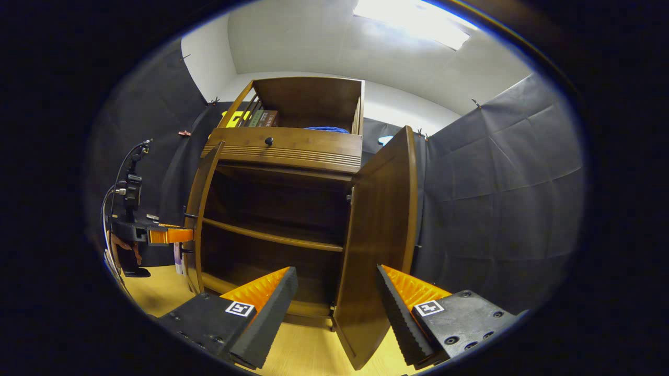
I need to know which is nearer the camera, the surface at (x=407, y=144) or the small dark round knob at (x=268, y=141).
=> The surface at (x=407, y=144).
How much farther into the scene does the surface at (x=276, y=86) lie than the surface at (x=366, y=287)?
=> ~45.3cm.
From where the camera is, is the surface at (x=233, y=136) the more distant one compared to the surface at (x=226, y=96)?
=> No.
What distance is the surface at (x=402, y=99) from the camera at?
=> ~179.4cm.
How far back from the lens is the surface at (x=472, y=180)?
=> ~70.7cm.
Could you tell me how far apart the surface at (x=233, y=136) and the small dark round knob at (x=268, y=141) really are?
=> ~16.1cm.
